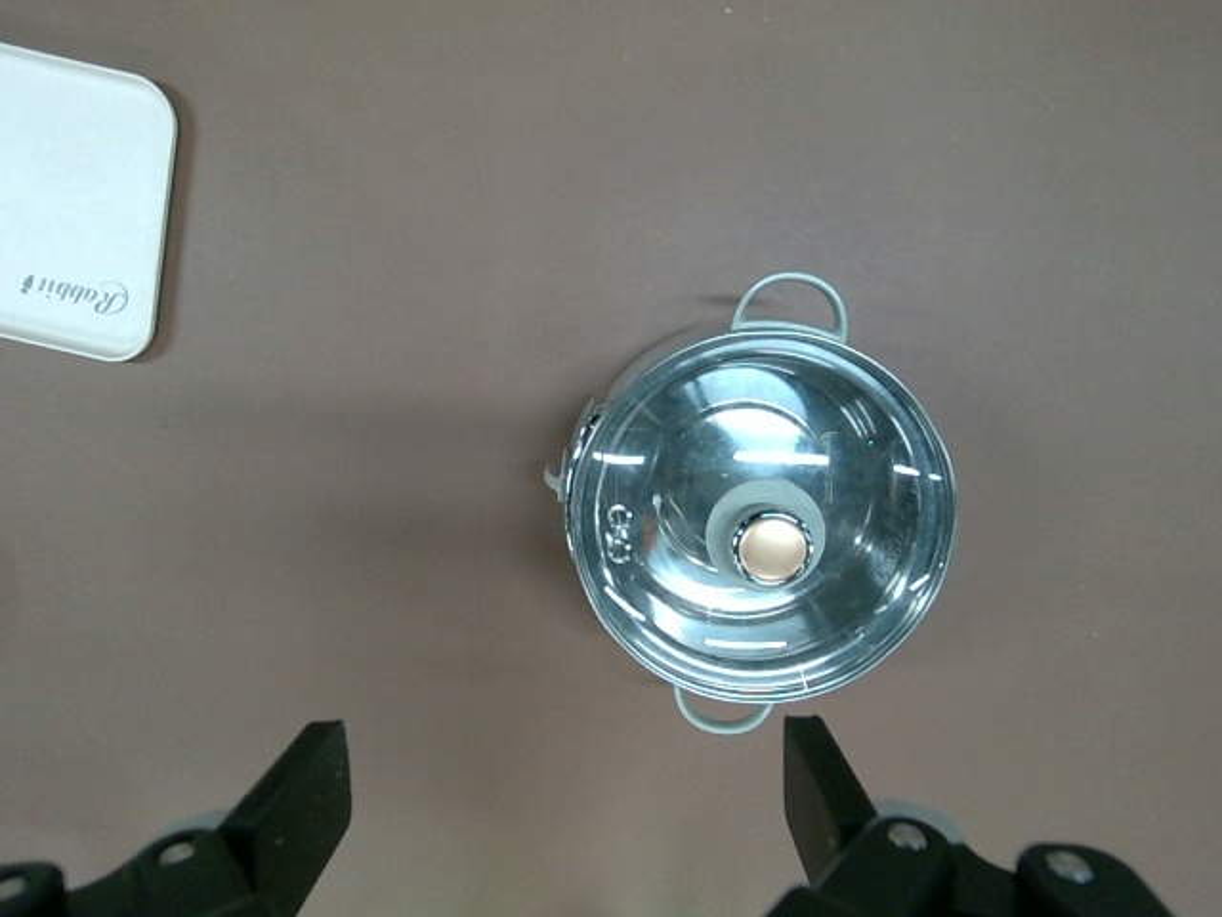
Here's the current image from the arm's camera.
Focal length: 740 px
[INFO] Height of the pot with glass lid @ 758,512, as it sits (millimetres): 182
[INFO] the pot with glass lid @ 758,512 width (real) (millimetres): 241
